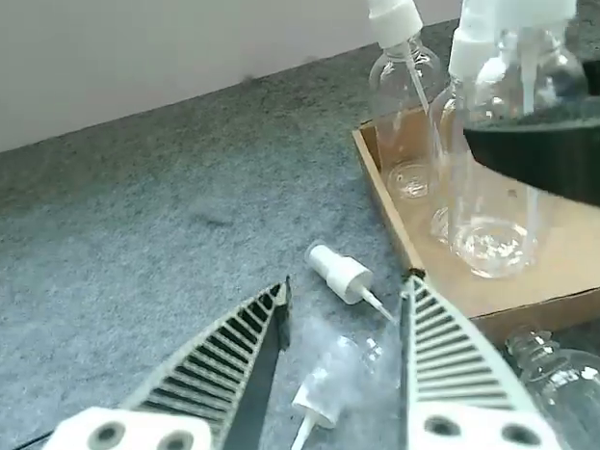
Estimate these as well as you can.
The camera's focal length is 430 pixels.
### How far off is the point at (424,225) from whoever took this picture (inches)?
10.8

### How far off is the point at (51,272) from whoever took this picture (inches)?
13.1

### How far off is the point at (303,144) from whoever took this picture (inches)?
14.1

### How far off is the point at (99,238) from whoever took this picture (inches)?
13.5

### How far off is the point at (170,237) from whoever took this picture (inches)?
12.8

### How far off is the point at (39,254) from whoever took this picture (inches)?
13.7

